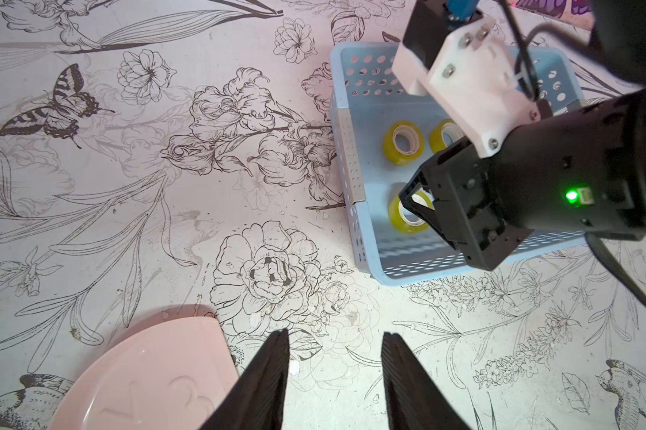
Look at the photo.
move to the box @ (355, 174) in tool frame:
1.5 cm right / 1.9 cm up / 13.0 cm forward
